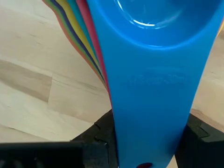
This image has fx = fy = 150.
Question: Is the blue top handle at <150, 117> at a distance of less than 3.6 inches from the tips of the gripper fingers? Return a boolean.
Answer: true

